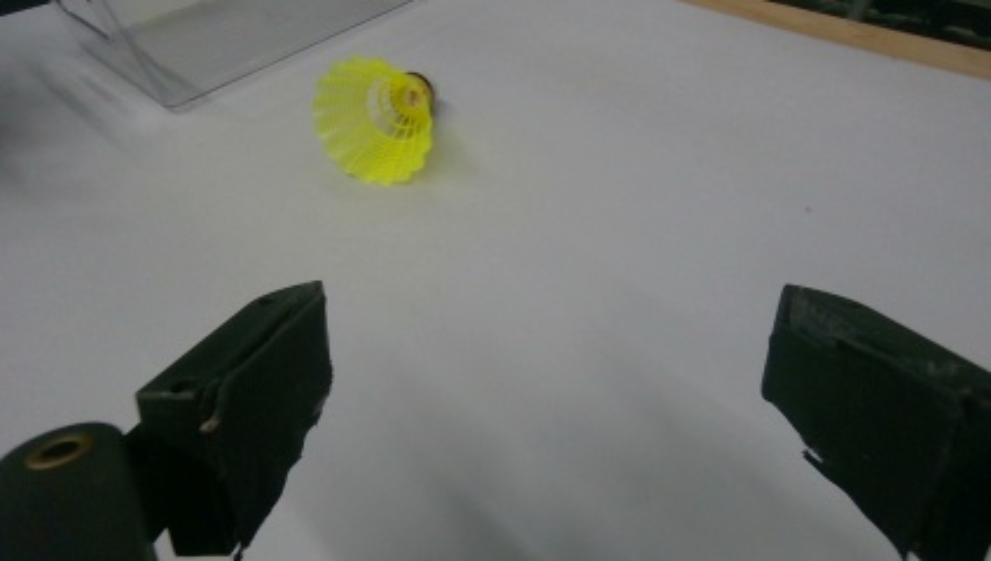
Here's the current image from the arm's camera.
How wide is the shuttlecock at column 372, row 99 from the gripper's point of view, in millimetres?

Best guess: 60mm.

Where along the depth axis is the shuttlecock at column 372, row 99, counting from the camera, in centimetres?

The depth is 27.4cm.

